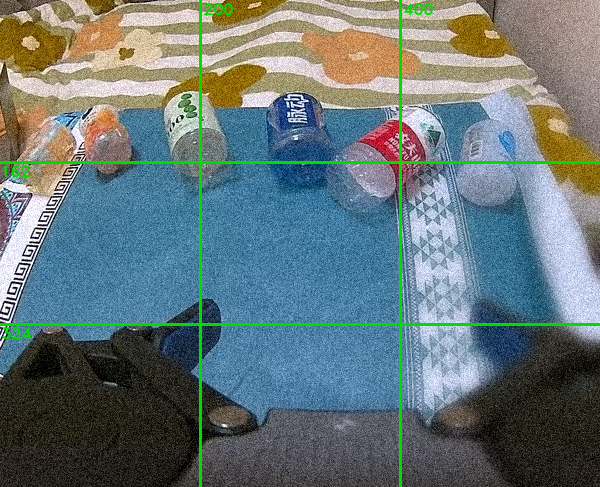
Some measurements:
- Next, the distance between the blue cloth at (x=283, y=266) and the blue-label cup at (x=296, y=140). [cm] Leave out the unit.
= 11.7
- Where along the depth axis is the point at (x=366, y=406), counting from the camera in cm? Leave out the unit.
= 27.0
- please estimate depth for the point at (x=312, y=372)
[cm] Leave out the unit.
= 29.0
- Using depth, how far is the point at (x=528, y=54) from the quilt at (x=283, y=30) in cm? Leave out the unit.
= 79.0
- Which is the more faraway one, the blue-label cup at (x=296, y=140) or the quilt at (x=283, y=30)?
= quilt
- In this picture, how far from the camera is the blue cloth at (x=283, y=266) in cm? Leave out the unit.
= 34.7
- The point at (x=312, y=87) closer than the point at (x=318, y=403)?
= No.
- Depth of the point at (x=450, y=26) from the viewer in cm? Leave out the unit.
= 93.3
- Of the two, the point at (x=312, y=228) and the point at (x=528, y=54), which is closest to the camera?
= point at (x=312, y=228)
